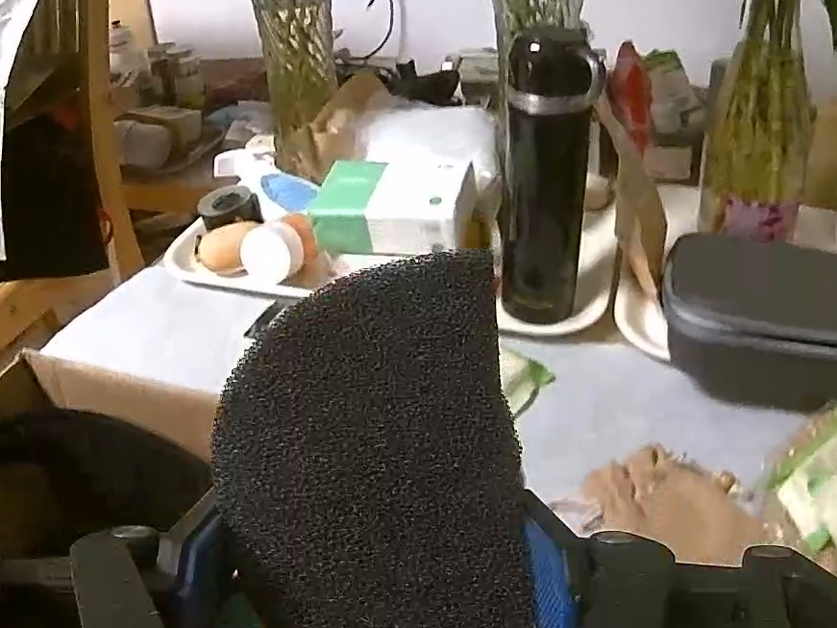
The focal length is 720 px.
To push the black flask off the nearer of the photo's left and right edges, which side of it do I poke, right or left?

Left.

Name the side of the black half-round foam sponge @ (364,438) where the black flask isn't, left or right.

Left.

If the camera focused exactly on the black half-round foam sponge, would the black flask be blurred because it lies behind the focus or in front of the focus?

Behind the focus.

